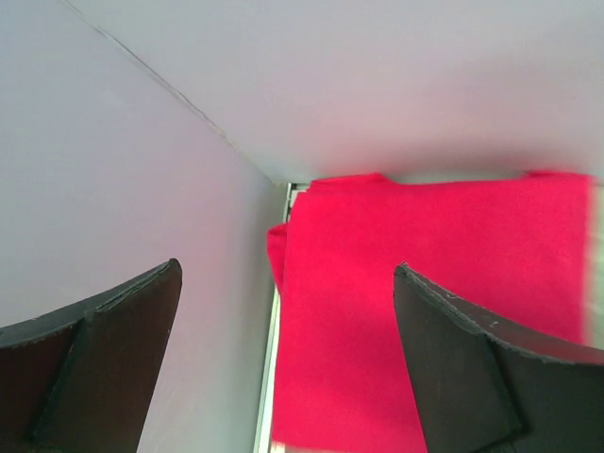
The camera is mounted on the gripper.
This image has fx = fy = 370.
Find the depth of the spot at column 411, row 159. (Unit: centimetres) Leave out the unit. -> 32.5
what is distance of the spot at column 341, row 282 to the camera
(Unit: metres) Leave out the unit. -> 0.348
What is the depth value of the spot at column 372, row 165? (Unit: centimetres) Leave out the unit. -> 35.1
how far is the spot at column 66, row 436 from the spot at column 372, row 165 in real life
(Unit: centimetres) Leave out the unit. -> 31.4
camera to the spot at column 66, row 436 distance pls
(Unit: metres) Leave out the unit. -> 0.080
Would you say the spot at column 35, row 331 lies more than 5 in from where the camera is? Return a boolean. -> False
